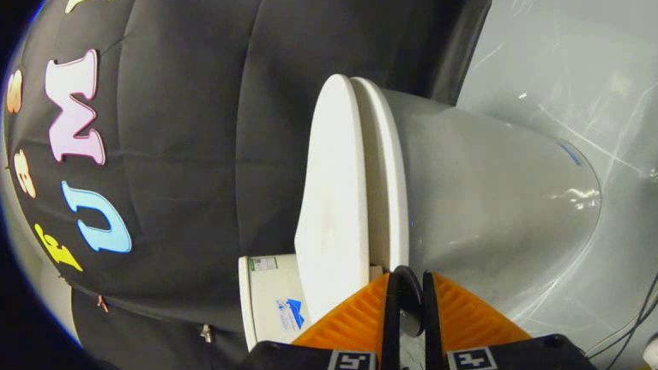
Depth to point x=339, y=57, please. 0.605 meters
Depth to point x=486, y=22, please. 0.491 meters
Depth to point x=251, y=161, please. 0.731 meters
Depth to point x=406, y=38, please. 0.590 meters
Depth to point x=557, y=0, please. 0.281 meters
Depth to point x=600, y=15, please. 0.203 meters
